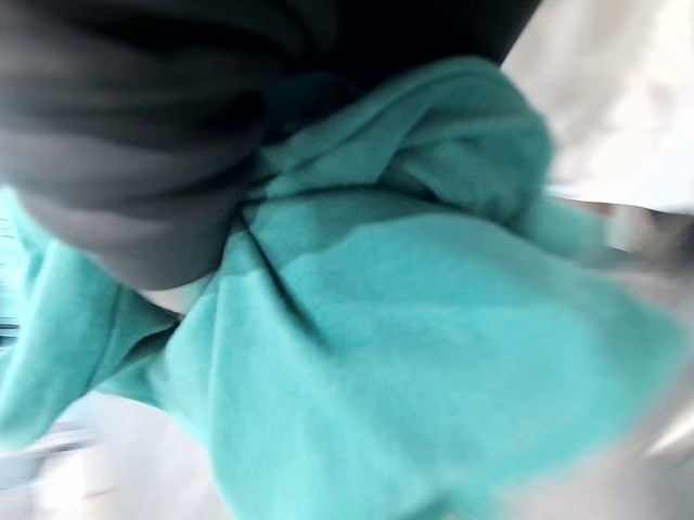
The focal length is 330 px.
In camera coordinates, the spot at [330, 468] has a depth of 0.082 meters.
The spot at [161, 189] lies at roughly 0.072 meters from the camera.
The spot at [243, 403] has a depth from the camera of 0.085 meters.
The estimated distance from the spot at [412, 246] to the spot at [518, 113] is 0.047 meters.
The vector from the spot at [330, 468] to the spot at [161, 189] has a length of 0.078 meters.
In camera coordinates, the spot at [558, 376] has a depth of 0.072 meters.
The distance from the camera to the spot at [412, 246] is 0.079 meters.
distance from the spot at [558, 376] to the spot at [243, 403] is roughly 0.075 meters
